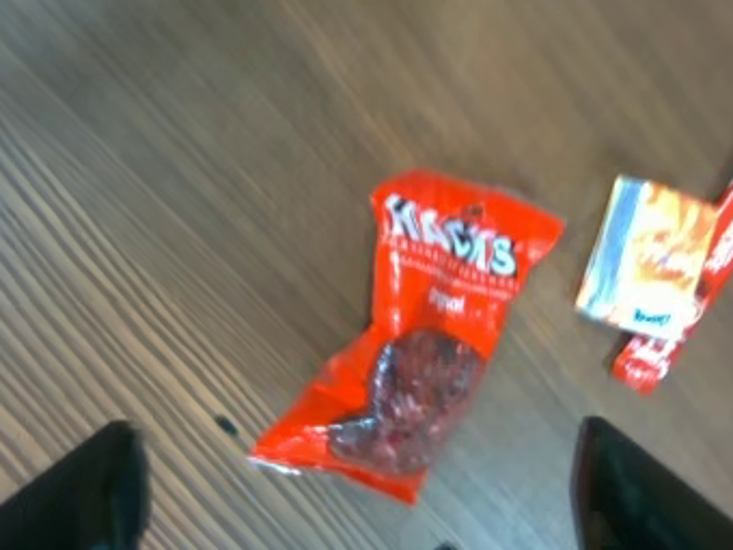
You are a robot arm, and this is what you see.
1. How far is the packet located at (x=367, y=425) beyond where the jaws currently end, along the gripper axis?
0.157 m
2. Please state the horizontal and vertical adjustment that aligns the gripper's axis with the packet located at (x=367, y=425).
0.003 m right, 0.142 m down
